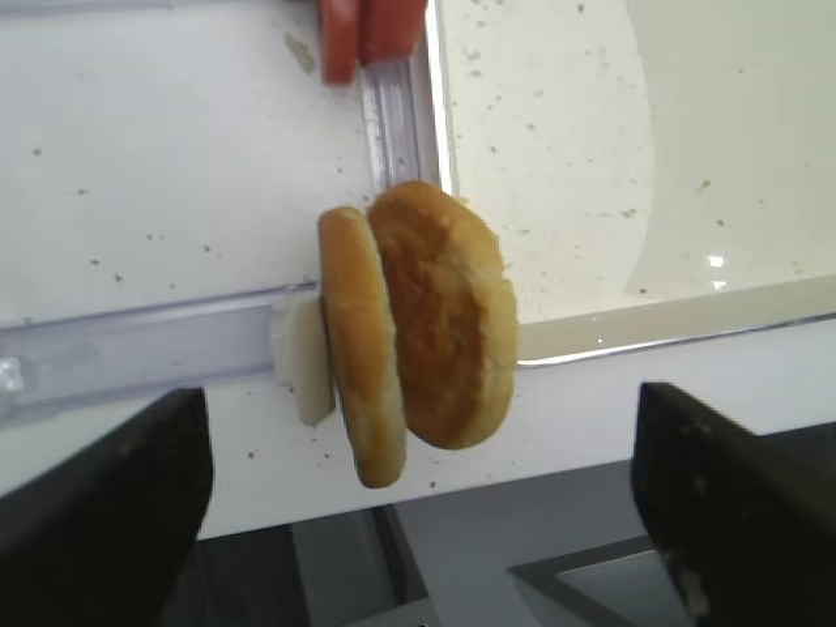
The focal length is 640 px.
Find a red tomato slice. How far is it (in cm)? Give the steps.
Pixel: (393, 22)
Endpoints: (361, 32), (422, 32)
Span in the image = 422 − 361 = 61 px
Physical span ≈ 1.8 cm
Depth = focal length × physical span ÷ span in the image = 640 × 1.8 ÷ 61 = 18.9 cm
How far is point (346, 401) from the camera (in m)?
0.170
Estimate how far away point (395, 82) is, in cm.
23.8
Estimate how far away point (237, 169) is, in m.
0.236
